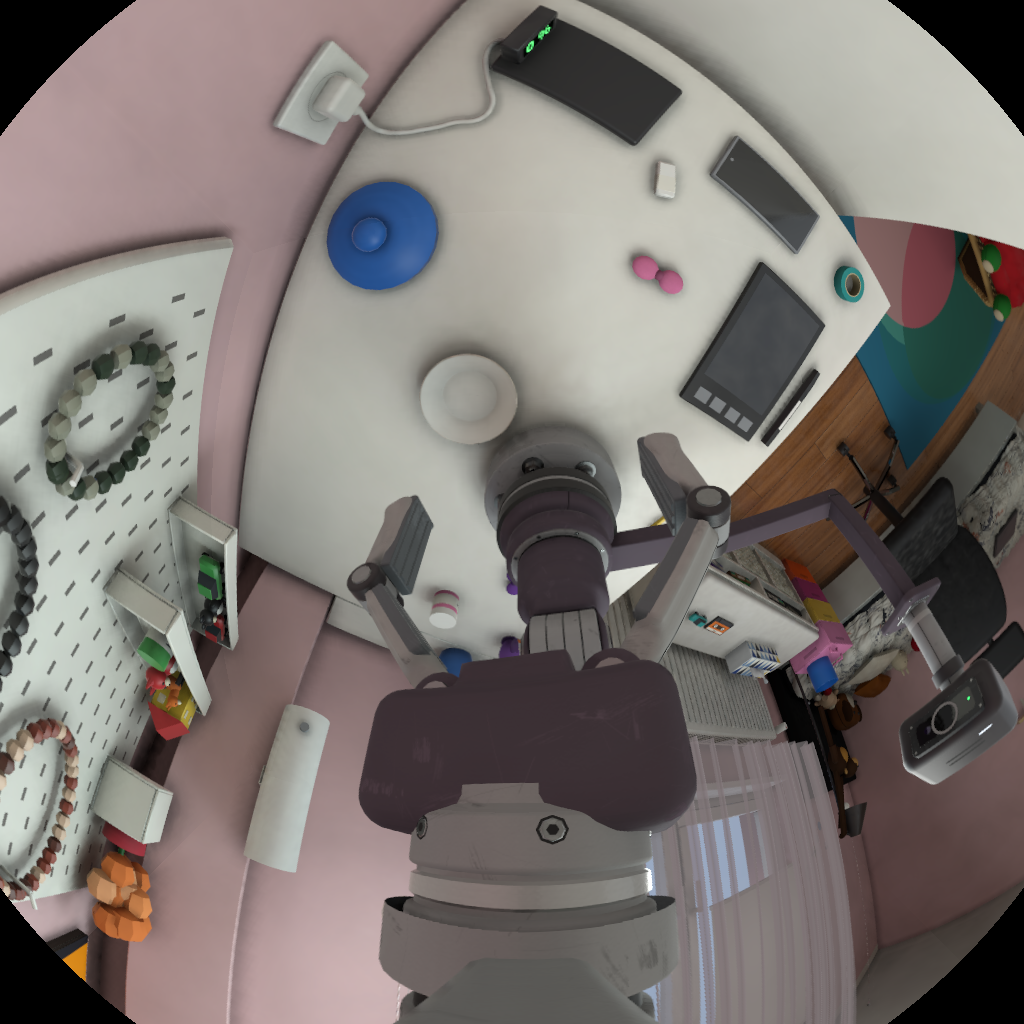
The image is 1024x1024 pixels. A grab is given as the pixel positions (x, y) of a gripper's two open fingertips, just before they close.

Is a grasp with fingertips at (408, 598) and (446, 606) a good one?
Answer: No

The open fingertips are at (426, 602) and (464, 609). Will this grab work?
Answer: Yes

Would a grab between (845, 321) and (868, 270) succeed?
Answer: No

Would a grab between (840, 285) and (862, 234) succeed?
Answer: No

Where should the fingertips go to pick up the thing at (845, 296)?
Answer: [[844, 307], [847, 258]]

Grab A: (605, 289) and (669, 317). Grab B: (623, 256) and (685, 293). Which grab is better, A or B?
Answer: B

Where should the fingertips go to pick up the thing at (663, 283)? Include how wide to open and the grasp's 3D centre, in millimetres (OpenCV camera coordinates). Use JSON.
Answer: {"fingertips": [[646, 292], [664, 256]], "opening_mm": 46, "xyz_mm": [152, -250, 330]}

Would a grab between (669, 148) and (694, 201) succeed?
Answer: No

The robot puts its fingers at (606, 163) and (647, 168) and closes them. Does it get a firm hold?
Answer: No

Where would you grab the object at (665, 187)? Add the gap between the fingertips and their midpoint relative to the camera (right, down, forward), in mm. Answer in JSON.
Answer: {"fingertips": [[643, 177], [681, 185]], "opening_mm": 42, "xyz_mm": [154, -336, 265]}

